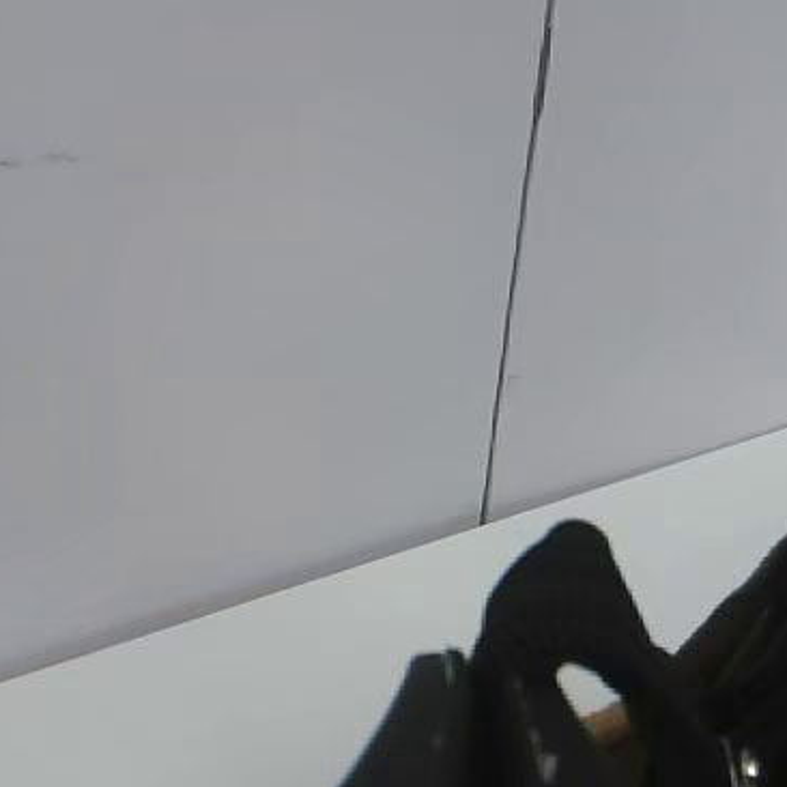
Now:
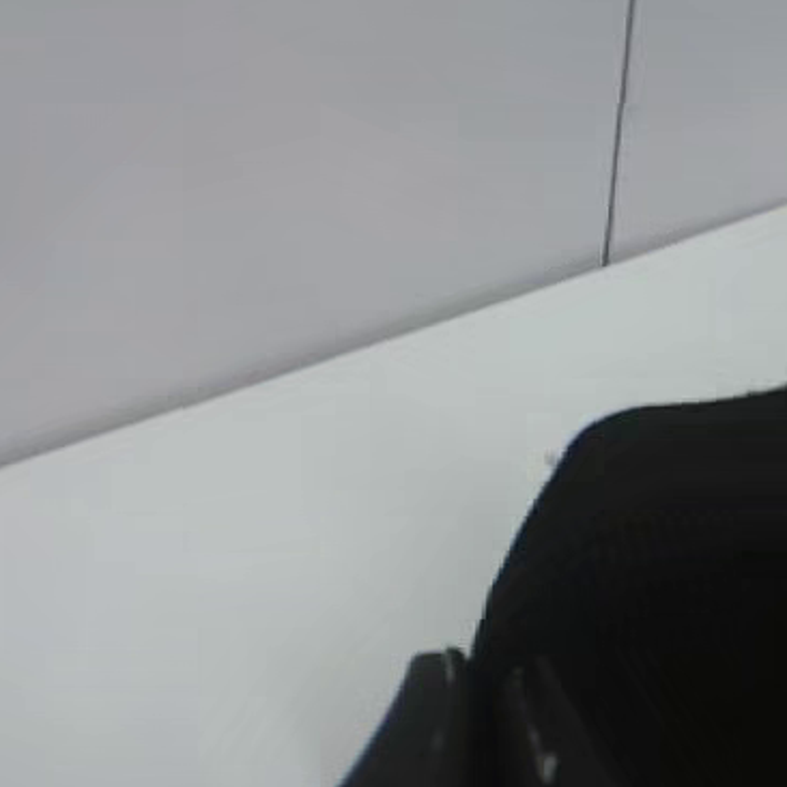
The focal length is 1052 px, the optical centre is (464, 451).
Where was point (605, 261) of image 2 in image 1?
[482, 519]
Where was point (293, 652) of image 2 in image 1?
out of view
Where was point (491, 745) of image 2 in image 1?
on the gripper
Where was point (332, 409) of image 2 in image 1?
[205, 666]
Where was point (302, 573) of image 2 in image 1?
out of view
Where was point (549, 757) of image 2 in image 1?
on the gripper
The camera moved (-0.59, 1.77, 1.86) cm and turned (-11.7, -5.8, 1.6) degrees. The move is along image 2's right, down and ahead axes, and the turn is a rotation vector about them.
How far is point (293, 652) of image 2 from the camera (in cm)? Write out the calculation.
Match in image 1: out of view, so can't triangulate
Estimated depth ≈ 35.0 cm
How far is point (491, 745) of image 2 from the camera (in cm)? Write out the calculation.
Match in image 1: it moves with the camera, so can't triangulate
Estimated depth ≈ 10.6 cm
